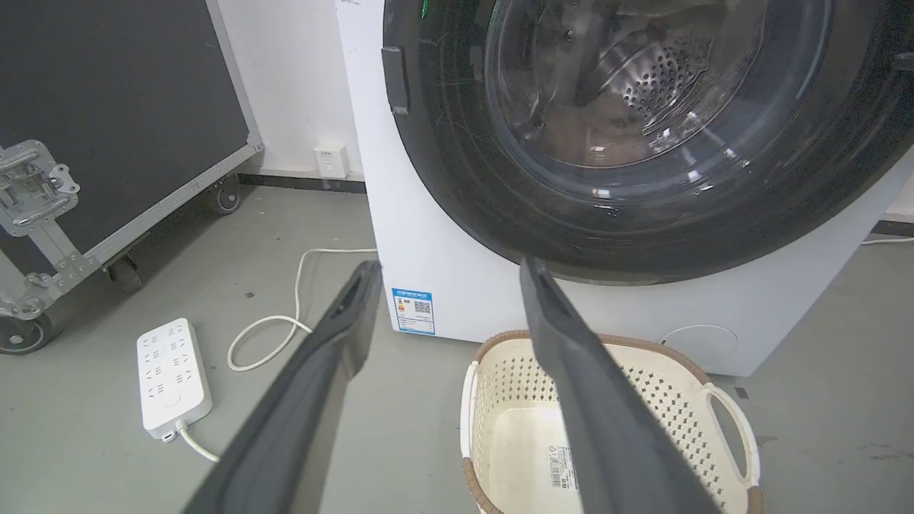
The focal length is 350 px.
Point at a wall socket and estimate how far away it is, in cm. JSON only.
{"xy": [330, 158], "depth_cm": 108.3}
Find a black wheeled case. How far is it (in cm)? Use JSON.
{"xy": [121, 106], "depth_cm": 67.9}
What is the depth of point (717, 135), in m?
0.38
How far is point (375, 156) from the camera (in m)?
0.44
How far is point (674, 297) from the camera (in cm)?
48.1
